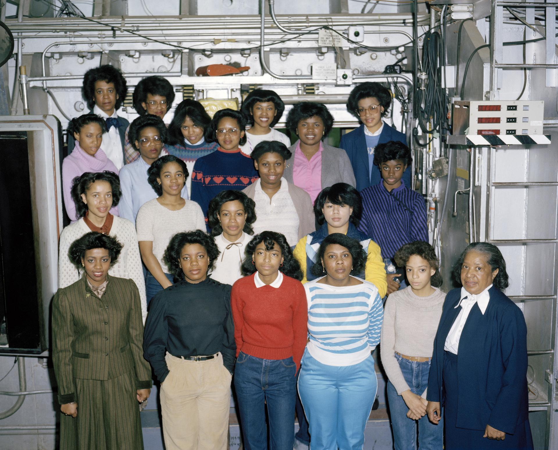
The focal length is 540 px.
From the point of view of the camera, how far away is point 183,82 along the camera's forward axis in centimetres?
489

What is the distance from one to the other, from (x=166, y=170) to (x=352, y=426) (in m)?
2.04

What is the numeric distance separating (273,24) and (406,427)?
3634 millimetres

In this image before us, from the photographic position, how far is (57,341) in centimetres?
311

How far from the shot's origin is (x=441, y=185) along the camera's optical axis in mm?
4500

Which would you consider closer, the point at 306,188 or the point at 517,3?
the point at 517,3

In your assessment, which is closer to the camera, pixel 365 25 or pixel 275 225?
pixel 275 225

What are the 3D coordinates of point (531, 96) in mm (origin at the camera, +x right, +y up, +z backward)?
(1879, 959, -4012)

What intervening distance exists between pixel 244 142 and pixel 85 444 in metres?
2.41

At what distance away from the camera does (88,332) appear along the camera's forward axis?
10.2ft

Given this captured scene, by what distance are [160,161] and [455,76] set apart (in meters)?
2.36

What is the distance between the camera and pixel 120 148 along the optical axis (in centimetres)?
453

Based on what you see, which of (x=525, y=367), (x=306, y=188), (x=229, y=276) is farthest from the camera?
(x=306, y=188)

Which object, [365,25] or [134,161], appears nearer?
[134,161]

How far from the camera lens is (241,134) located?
167 inches

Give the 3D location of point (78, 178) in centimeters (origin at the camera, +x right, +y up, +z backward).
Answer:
(-142, 33, -380)

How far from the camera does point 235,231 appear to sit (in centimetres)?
353

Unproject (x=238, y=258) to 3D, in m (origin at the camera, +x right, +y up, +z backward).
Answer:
(-0.27, -0.22, -3.53)

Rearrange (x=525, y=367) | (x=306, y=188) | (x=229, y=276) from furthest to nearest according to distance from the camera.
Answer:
1. (x=306, y=188)
2. (x=229, y=276)
3. (x=525, y=367)

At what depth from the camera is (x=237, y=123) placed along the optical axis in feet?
13.6

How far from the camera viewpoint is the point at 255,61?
5.13 m

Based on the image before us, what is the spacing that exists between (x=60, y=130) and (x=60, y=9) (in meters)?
2.09

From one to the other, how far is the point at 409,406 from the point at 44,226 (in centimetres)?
269
